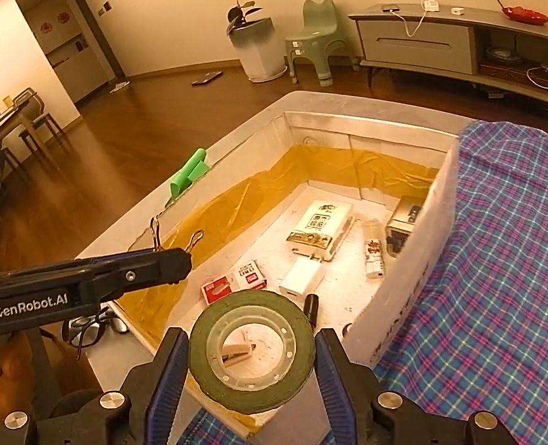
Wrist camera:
[request] Estimate how far from the lens point <156, 307> is. Don't use digits.
[reply] Thirty-four centimetres
[request] So which is further, the small green chair seen at <319, 35> or point <201, 193>?
[reply] The small green chair seen at <319, 35>
[request] Camera-to-point <396, 8> range? Don't use digits.
[reply] One hundred thirty-eight centimetres
